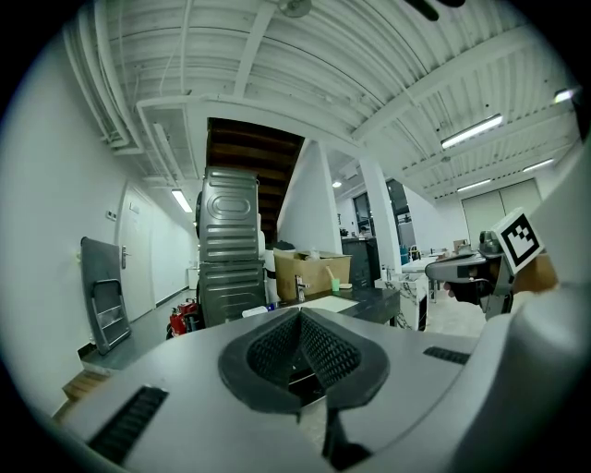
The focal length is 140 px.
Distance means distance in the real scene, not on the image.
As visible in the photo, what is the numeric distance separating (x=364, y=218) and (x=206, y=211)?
6.277 m

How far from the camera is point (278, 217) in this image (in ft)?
8.995

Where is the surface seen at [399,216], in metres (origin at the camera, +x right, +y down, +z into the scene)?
(4.633, -0.987, 5.577)

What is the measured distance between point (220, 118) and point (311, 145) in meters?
1.292

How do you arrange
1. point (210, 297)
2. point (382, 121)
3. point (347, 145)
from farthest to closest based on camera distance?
point (347, 145) > point (382, 121) > point (210, 297)

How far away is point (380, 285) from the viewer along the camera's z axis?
4.454ft

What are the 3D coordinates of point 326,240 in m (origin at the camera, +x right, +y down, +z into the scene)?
(0.328, 0.031, 1.622)

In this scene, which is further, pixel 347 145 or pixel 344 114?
pixel 347 145

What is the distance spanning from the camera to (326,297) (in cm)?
95.1

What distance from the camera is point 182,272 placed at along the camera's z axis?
3539 millimetres

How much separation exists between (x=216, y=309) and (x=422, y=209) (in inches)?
274.90

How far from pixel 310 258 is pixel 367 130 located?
6.164ft

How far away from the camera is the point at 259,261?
114.5 cm

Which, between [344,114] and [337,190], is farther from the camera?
[337,190]

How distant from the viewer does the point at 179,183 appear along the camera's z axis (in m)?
2.119

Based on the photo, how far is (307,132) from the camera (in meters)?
1.511

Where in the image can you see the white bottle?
(257, 312)

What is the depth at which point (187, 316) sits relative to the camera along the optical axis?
1114 mm
